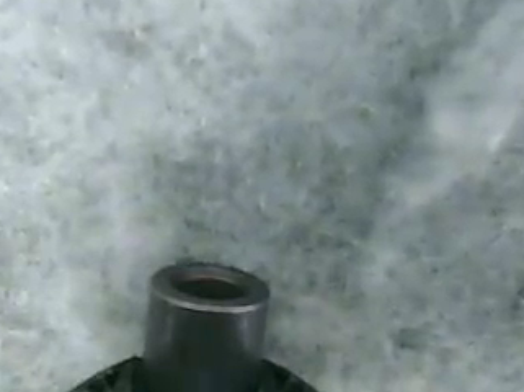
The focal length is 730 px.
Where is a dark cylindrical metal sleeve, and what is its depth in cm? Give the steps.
Location: (206, 312)
Opposite edges: (144, 379), (253, 390)
Span in the image = sqrt((253 - 144)^2 + (390 - 379)^2) = 110 px
Real span: about 1.7 cm
Distance = focal length * real span / span in the image = 730 * 1.7 / 110 = 11.3 cm
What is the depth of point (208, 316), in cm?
10.7
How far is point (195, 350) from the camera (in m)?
0.11
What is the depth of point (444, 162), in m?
0.12
